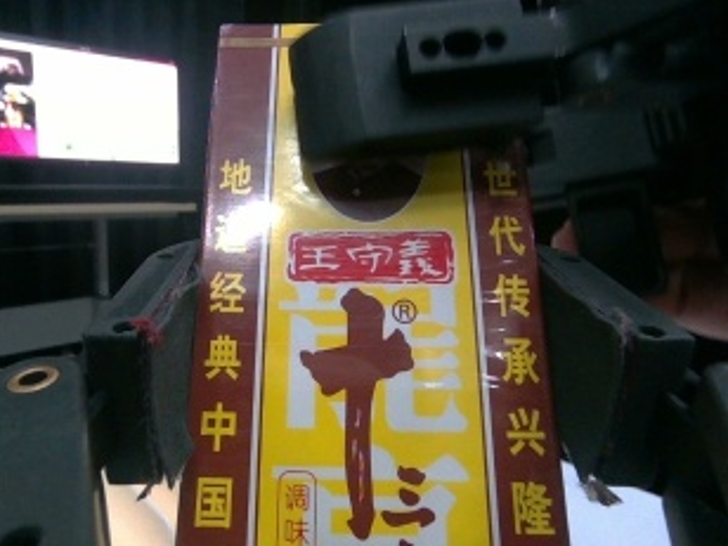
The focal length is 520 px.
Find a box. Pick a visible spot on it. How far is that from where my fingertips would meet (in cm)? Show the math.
Where the fingertips would meet: pixel (358, 297), depth ≈ 11.4 cm
Box: pixel (372, 414), depth ≈ 7.3 cm
Forward = object depth - fingertip depth = 7.3 - 11.4 = -4.1 cm
Right of the fingertips ≈ -0.1 cm
Down from the fingertips ≈ 1.4 cm
Distance = √(forward² + right² + down²) = √((-4.1)² + (-0.1)² + 1.4²) = 4.3 cm
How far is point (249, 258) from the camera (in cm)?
8.2
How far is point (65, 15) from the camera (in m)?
1.672
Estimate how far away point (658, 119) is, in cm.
12.3
